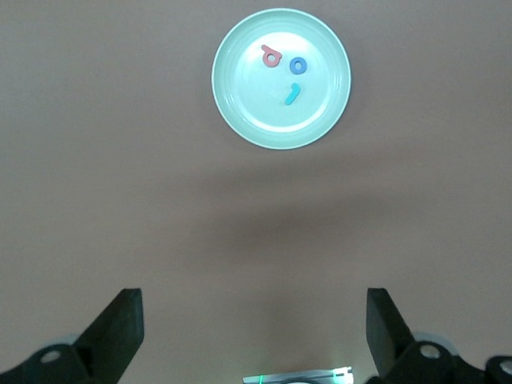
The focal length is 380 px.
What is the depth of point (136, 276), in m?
0.632
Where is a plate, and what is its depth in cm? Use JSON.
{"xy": [282, 104], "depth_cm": 56.3}
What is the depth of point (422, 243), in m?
0.611
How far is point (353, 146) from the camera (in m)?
0.582
